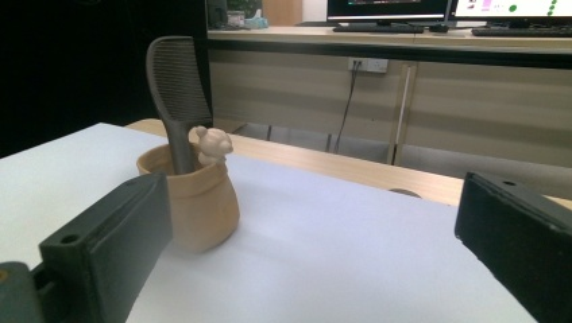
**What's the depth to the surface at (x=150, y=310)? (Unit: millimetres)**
212mm.

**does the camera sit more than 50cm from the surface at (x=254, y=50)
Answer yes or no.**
Yes.

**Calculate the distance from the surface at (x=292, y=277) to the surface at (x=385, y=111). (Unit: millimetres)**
1282mm.

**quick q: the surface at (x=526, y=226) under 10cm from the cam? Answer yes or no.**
Yes.

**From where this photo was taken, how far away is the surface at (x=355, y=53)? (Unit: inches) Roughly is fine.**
38in.

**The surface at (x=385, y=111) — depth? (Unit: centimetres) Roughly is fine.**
138cm.

